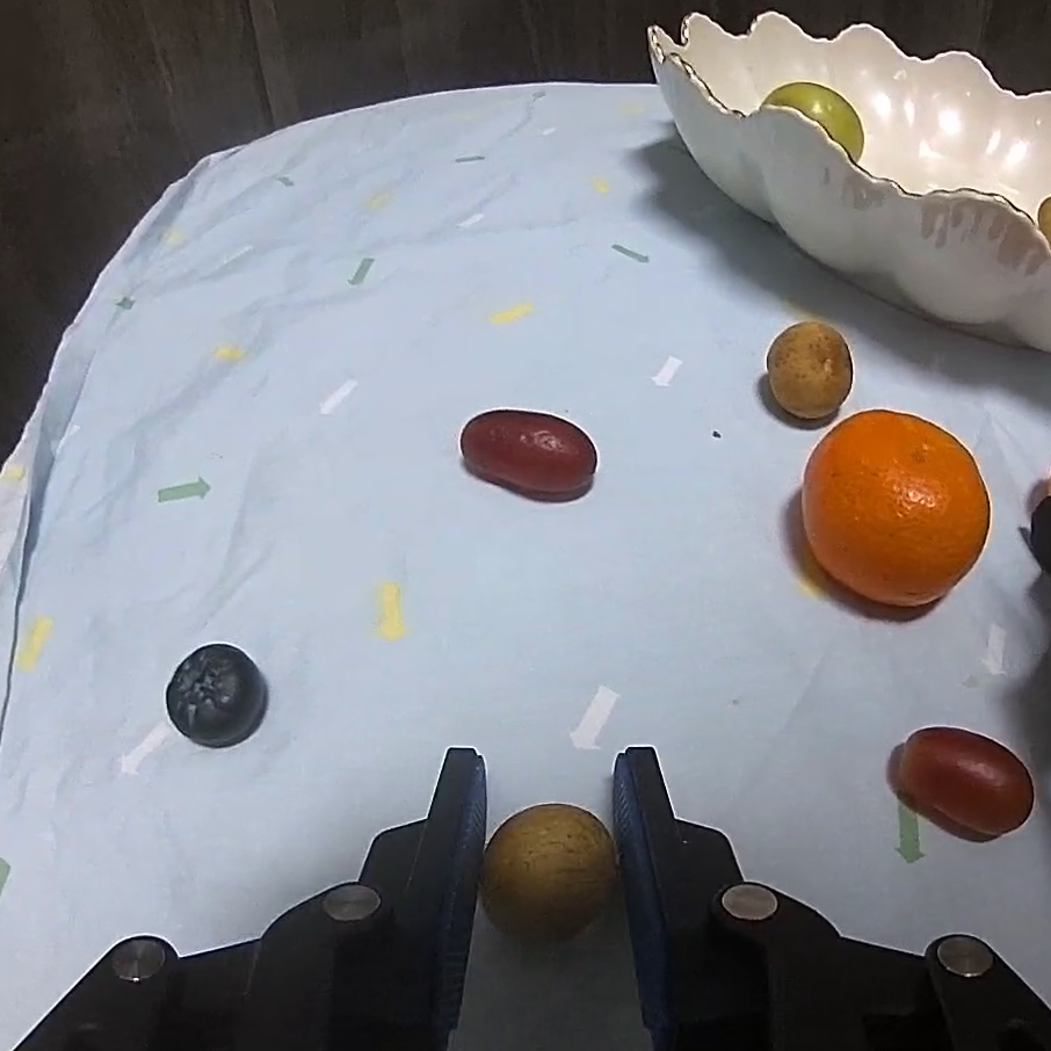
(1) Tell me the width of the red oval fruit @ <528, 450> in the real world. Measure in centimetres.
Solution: 1.9
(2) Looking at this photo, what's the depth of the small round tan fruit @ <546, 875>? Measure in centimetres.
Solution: 10.4
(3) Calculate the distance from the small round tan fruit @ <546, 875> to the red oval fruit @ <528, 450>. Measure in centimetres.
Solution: 9.8
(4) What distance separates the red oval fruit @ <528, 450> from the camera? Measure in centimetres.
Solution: 16.5
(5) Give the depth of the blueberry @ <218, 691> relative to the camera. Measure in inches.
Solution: 5.1
